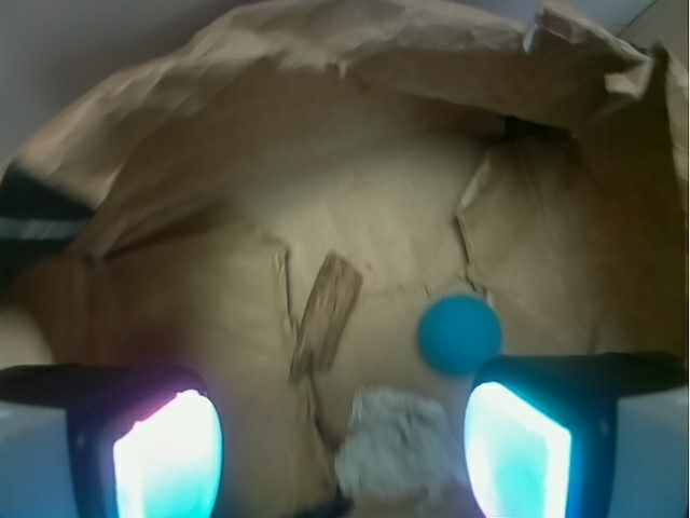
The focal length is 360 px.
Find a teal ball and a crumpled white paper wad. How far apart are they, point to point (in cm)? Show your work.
Teal ball: pixel (460, 335), depth ≈ 16.8 cm
Crumpled white paper wad: pixel (398, 446), depth ≈ 15.6 cm
Gap across the image ≈ 5.7 cm
Depth gap = 16.8 - 15.6 = 1.2 cm
Total distance = √(gap across the image² + depth gap²) = √(5.7² + 1.2²) = 5.8 cm
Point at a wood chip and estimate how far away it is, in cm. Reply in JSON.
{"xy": [325, 314], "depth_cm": 18.2}
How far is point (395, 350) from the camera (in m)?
0.192
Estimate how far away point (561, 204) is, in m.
0.190
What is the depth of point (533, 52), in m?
0.107
